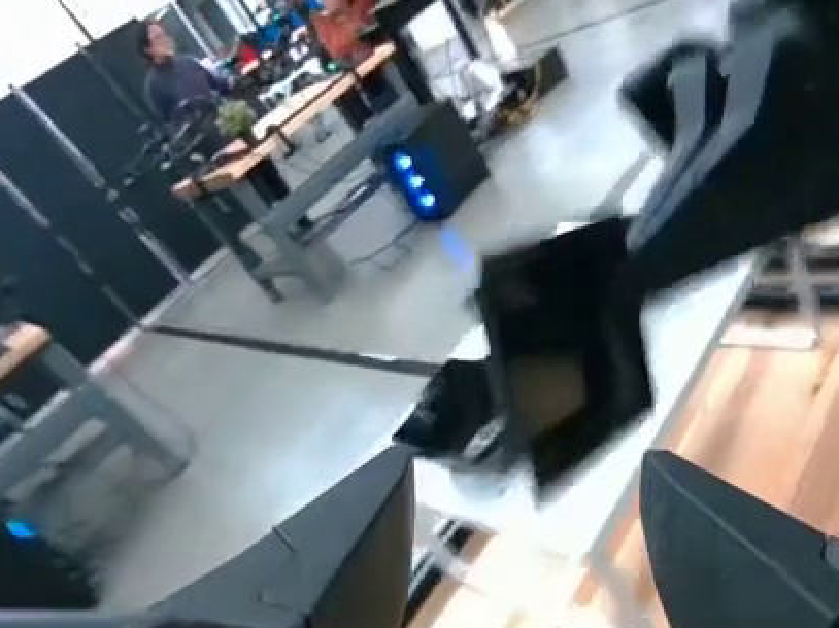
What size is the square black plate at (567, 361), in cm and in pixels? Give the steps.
Physical size ≈ 6.2 cm
Edge pixels: (547, 239), (587, 455)
Apparent size = √((587 - 547)² + (455 - 239)²) = 220 px
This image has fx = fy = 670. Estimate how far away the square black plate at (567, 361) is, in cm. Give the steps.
Distance from the camera = focal length · physical size / apparent size = 670 · 6.2 / 220 = 18.9 cm
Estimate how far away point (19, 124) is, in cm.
413.2
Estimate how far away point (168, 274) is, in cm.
482.9
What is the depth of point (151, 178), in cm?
466.8
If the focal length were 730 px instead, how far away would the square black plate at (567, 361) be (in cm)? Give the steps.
Distance from the camera = focal length · physical size / apparent size = 730 · 6.2 / 220 = 20.6 cm
